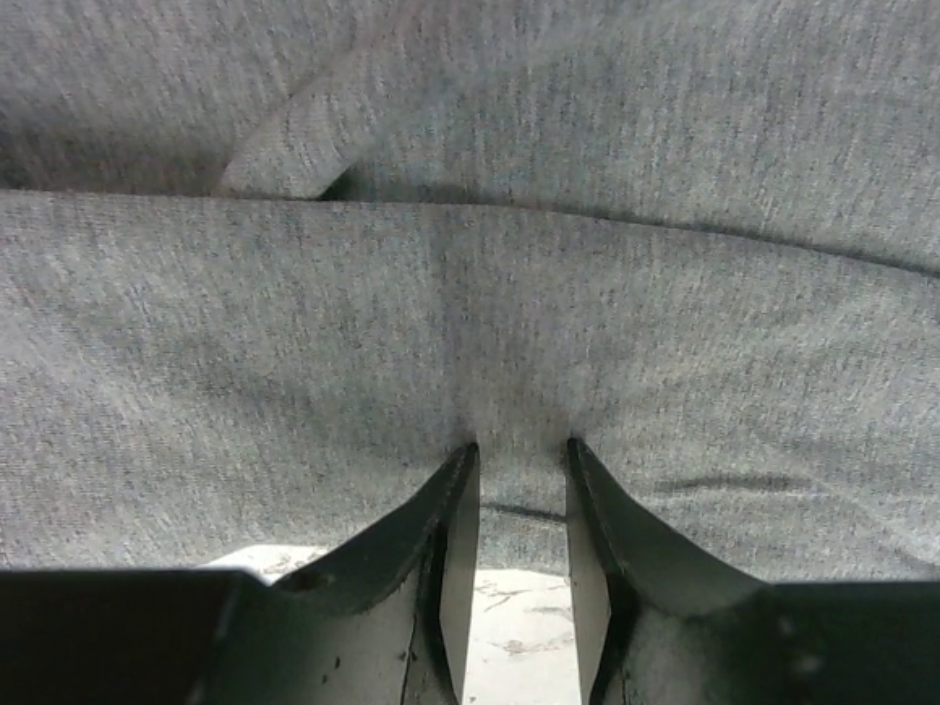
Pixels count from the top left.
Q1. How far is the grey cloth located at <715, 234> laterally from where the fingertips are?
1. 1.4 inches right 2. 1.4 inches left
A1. 1

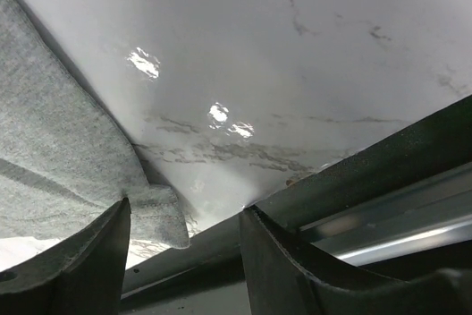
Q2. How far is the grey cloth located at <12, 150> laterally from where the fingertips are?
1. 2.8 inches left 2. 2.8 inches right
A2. 1

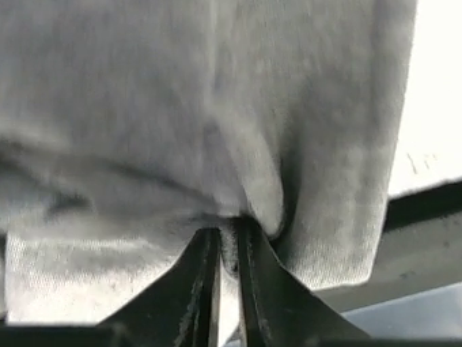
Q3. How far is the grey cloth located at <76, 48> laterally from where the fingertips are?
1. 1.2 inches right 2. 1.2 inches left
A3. 2

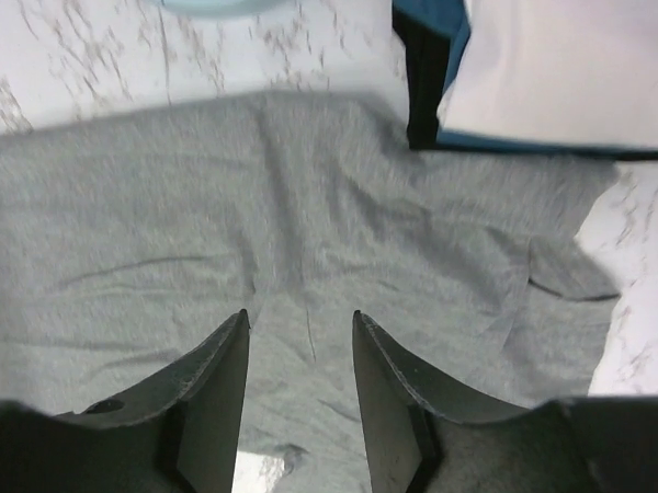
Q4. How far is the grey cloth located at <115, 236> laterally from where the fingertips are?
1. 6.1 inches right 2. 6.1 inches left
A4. 2

